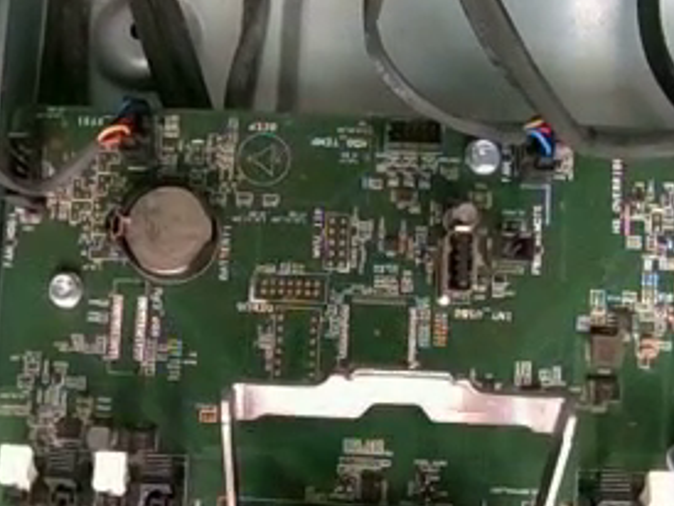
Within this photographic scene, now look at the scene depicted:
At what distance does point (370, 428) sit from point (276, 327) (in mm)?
31

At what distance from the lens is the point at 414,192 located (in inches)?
8.91

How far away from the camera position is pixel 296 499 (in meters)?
0.214

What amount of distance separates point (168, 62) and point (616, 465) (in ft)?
0.467

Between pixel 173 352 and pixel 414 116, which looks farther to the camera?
pixel 414 116

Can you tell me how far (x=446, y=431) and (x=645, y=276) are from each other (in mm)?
57

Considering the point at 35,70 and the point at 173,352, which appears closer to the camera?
the point at 173,352

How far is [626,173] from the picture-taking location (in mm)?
227

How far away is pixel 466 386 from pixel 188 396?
0.205ft

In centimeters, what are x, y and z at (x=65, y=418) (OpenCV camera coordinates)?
(-6.2, 3.8, 21.6)

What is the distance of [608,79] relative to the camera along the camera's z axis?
0.805ft

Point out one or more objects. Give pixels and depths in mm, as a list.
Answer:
- cpu cover [392,394]: 208 mm

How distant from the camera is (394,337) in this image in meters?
0.221

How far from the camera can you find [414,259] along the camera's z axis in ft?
0.735

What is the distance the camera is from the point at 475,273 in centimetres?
21.0

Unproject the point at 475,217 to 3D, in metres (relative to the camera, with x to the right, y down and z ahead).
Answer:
(0.030, -0.007, 0.214)

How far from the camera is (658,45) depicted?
233mm
